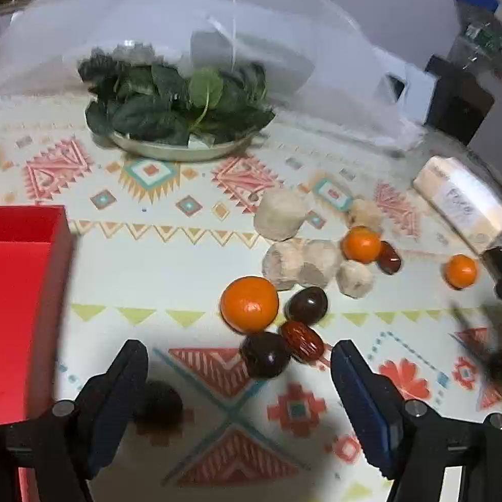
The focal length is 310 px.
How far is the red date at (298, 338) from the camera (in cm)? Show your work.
True span ≈ 3.1 cm
Edges: (283, 323), (319, 359)
Span in the image = √((319 - 283)² + (359 - 323)²) = 51 px
Depth = focal length × true span / span in the image = 310 × 3.1 / 51 = 18.8 cm
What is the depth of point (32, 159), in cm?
24.6
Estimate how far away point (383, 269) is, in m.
0.26
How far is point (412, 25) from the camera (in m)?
1.04
